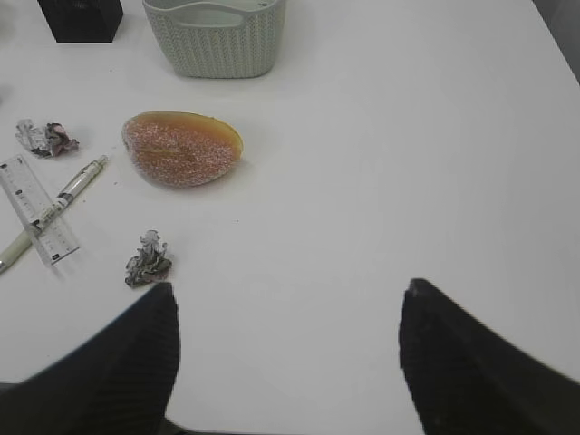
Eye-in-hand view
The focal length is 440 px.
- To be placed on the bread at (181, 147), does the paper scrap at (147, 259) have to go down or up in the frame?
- Up.
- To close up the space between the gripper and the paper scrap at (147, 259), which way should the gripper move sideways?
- Left.
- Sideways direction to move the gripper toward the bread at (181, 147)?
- Left.
